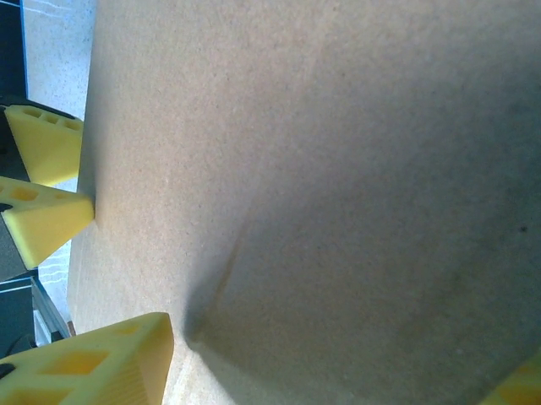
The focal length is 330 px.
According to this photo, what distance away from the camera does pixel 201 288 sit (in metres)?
0.10

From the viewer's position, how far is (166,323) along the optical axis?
8.9 cm

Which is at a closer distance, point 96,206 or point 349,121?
point 349,121

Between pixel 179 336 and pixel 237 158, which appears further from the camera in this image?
pixel 179 336

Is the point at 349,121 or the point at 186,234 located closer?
the point at 349,121

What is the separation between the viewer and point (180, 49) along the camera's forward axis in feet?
0.34

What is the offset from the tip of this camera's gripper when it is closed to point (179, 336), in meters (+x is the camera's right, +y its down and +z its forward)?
(-0.033, 0.011, 0.021)

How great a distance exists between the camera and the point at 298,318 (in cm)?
7.9

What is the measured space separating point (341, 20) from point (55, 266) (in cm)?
58.1

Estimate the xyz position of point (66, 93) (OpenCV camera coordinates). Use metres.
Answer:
(-0.247, -0.136, 0.394)

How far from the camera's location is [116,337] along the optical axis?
75 millimetres

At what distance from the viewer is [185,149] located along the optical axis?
0.10m

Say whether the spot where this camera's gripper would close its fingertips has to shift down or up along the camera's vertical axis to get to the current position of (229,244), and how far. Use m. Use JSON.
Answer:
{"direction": "up", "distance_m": 0.024}

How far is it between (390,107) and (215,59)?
0.05m

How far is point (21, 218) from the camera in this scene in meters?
0.14

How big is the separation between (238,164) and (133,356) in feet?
0.17

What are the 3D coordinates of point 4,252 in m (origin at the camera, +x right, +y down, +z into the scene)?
(-0.122, 0.021, 0.149)

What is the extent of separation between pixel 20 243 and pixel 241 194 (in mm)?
123

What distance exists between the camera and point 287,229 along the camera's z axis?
0.08 m

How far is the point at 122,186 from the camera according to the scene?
0.472 ft

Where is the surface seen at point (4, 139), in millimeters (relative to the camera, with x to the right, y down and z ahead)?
(-166, -41, 203)

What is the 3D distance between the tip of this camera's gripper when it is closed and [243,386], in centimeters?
1.9

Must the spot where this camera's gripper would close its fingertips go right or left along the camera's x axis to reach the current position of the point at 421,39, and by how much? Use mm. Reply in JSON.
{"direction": "right", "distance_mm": 24}

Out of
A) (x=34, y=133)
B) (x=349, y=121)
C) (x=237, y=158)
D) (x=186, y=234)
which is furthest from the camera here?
(x=34, y=133)

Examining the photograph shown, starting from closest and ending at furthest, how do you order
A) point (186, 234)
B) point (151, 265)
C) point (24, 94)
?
1. point (186, 234)
2. point (151, 265)
3. point (24, 94)

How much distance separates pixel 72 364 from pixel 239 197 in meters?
0.05

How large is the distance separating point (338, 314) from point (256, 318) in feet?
0.09
